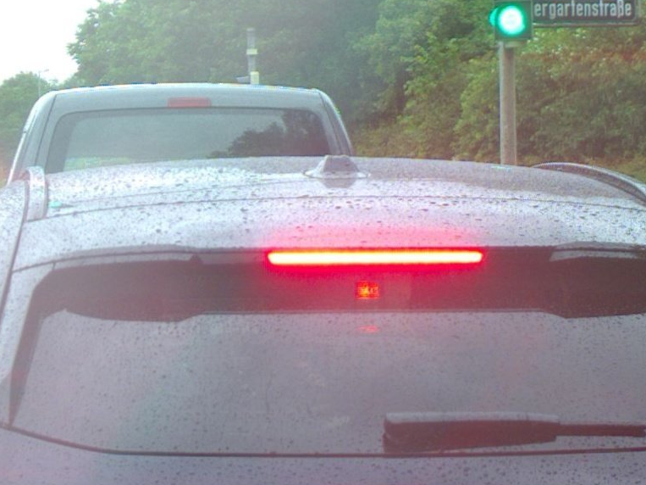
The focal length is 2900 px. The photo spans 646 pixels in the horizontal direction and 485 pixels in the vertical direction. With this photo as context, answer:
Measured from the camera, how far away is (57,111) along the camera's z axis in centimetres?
1170

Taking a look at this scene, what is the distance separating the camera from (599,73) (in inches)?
2013

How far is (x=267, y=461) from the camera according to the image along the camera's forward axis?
4196mm

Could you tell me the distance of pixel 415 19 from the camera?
58.9 meters
